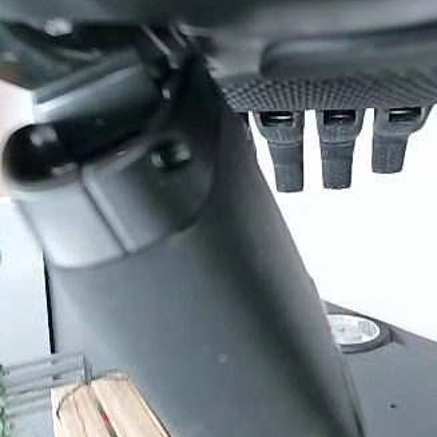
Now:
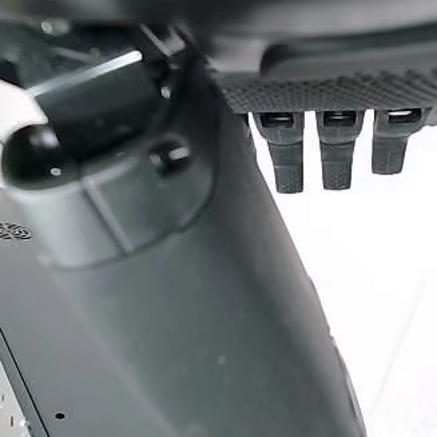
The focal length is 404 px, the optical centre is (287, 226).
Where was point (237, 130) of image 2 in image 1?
on the gripper
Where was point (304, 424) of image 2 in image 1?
on the gripper
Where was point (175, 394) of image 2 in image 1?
on the gripper
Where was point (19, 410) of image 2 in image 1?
out of view
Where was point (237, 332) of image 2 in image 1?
on the gripper
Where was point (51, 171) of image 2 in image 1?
on the gripper
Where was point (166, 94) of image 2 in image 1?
on the gripper
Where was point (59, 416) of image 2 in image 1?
out of view
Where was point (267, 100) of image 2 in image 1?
on the gripper
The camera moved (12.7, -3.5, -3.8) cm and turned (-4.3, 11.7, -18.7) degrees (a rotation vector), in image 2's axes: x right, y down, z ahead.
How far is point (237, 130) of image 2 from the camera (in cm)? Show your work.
Match in image 1: it moves with the camera, so can't triangulate
Estimated depth ~ 6.7 cm
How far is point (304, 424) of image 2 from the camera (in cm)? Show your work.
Match in image 1: it moves with the camera, so can't triangulate
Estimated depth ~ 8.4 cm
